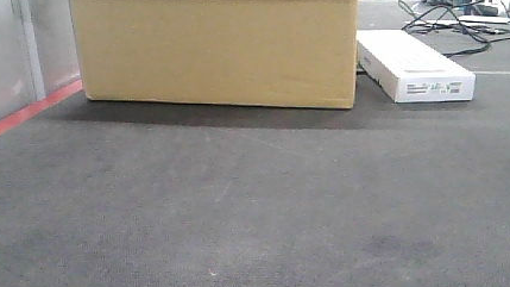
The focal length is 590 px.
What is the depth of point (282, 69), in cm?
95.8
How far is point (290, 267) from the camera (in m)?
0.493
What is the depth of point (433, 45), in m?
1.631
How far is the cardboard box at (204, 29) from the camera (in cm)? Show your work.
Actual size ≈ 44.4 cm
Opposite edges: (74, 29), (356, 29)
Apparent size = 356 − 74 = 282 px
Depth = focal length × actual size / apparent size = 590 × 44.4 / 282 = 92.9 cm
